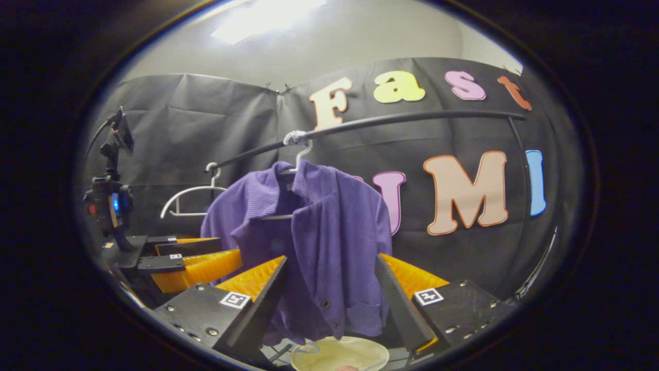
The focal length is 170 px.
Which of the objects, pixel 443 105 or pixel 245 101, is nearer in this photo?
pixel 443 105

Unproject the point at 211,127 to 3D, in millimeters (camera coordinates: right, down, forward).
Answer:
(-582, -345, 597)

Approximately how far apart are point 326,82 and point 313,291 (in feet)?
3.507

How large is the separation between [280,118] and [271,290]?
0.996 meters

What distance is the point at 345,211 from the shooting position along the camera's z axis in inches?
13.52

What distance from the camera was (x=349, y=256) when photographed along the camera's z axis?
34.3 cm

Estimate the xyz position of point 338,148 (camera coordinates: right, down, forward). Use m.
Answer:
(0.036, -0.197, 0.683)

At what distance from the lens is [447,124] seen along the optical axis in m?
0.453

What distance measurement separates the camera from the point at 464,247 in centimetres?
39.2

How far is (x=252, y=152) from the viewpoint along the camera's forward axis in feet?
1.239

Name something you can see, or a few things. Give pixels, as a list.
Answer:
- hamper [340, 354]

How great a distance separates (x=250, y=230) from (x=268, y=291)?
0.555ft

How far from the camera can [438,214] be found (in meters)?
0.459

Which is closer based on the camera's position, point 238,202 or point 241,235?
point 241,235

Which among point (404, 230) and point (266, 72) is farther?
point (266, 72)

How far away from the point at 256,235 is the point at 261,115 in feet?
2.727

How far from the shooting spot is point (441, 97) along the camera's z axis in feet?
1.517

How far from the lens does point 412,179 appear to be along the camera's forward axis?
0.514m
